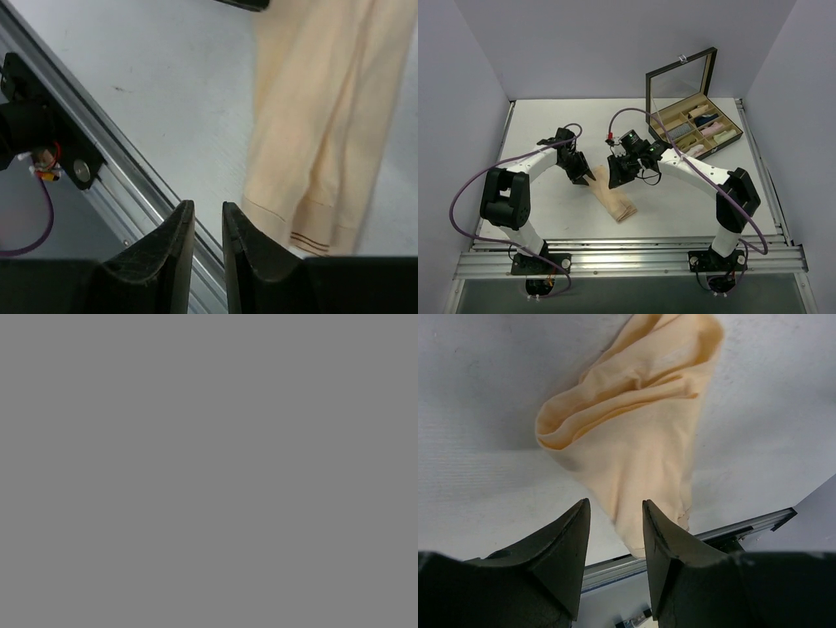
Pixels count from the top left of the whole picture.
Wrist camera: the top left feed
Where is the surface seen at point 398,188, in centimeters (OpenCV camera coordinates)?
(12.8, 2.1, 21.9)

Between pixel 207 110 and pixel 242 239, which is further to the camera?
pixel 207 110

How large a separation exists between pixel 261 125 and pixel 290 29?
7.3 cm

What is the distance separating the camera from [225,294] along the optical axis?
349 mm

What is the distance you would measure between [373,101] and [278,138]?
0.233 feet

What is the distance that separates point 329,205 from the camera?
24.4 cm

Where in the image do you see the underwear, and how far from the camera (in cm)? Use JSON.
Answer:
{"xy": [326, 101], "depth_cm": 22.4}

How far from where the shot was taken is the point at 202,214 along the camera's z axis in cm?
32.9

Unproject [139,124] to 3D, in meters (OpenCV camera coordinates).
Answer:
(-0.072, -0.034, 0.339)

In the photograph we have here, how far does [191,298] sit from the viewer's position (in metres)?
0.383

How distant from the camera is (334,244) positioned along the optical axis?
256mm

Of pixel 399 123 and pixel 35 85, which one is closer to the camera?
pixel 399 123

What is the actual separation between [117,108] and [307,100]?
20.7 cm

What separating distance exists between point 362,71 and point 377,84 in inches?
0.47

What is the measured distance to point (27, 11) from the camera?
388 mm

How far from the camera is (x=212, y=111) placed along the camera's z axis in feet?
0.933

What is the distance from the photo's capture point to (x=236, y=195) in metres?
0.298

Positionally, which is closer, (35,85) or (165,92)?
(165,92)
